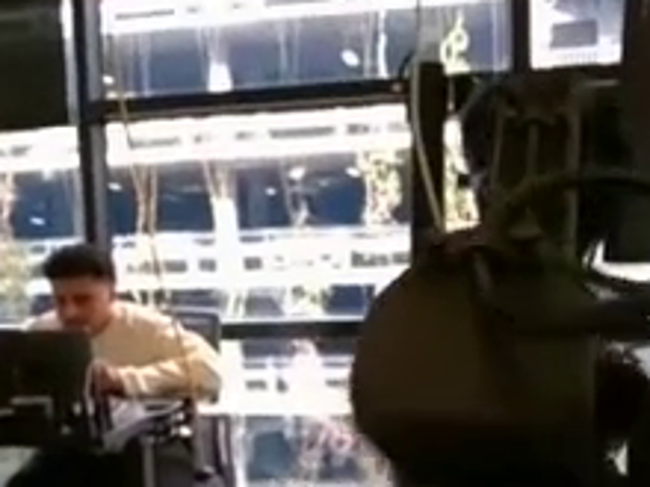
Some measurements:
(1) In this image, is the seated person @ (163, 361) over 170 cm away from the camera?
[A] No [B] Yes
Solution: B
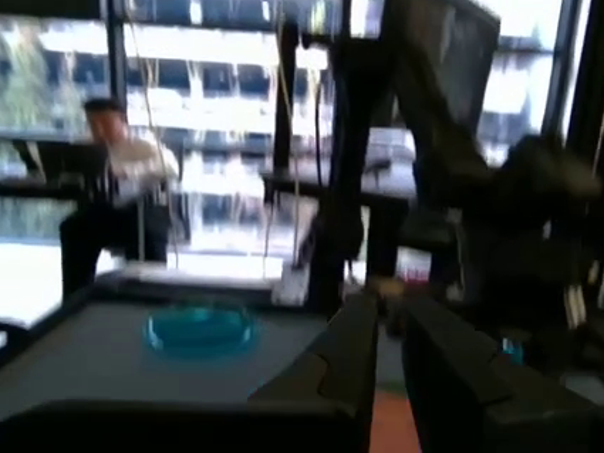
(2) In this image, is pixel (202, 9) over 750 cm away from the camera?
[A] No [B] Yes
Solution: A
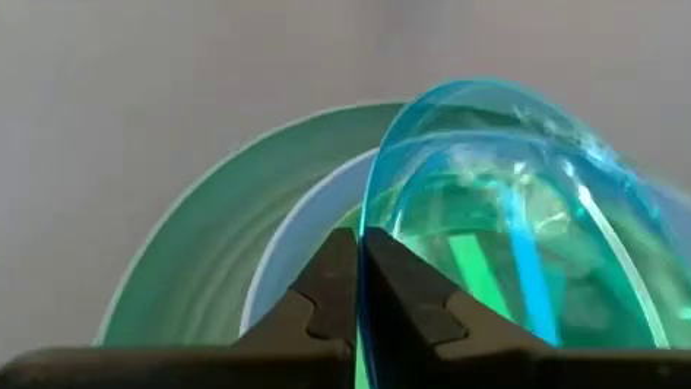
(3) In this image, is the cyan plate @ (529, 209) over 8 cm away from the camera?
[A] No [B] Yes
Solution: B
